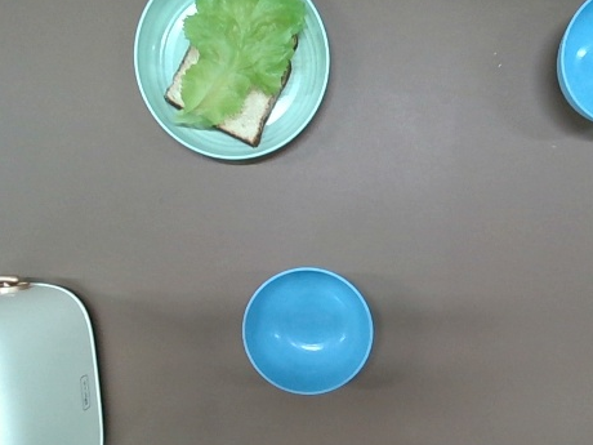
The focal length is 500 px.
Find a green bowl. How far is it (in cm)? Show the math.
Position in the image: (160, 45)
Opposite edges: (134, 61), (329, 61)
Size in pixels = 329 − 134 = 195 px
Actual size ≈ 19.9 cm
Depth = focal length × actual size ÷ size in pixels = 500 × 19.9 ÷ 195 = 51.0 cm
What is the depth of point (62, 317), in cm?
51.4
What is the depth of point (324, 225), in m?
0.550
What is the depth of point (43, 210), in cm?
54.9
